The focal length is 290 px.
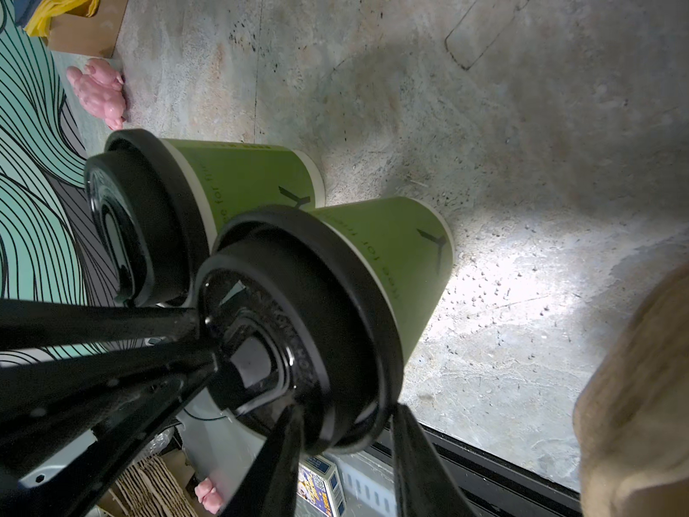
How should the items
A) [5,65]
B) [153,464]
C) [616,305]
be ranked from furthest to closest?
1. [153,464]
2. [5,65]
3. [616,305]

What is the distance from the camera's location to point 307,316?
80mm

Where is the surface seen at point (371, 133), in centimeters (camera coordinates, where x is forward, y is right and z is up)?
(17.8, 1.7, 7.2)

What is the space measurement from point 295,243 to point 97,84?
0.406 metres

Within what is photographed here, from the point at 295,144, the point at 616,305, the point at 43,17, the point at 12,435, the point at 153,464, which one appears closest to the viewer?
the point at 12,435

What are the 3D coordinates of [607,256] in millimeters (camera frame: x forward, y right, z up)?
(129, 117, 1)

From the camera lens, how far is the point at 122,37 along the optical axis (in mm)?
320

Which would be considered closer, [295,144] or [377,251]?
[377,251]

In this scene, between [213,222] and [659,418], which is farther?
[213,222]

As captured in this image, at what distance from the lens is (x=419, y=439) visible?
7.4cm

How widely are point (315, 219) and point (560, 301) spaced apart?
13.3 centimetres

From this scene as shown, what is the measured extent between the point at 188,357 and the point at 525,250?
6.20 inches

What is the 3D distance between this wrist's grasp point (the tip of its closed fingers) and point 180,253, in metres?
0.096

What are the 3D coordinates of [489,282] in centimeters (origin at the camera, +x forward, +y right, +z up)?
(16.4, 8.2, -1.2)

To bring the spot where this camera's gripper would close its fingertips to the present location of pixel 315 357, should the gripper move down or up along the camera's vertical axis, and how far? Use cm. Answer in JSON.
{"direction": "up", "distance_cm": 2.4}

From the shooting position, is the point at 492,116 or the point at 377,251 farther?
the point at 492,116

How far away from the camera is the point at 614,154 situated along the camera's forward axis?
0.118 metres

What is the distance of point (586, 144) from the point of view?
12.2 cm

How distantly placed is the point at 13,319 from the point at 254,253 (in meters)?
0.071

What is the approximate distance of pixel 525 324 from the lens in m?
0.159

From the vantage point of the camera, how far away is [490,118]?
0.140 meters

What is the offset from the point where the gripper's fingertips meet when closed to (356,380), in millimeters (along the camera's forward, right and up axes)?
(-9, 4, 16)

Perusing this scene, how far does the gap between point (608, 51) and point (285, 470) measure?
0.172 m

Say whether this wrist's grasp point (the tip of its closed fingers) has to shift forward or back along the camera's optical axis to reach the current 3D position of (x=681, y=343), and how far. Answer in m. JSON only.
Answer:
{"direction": "back", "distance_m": 0.025}

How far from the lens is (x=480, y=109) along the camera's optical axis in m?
0.141

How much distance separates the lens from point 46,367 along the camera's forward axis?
0.255 feet

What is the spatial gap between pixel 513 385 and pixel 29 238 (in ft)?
2.382
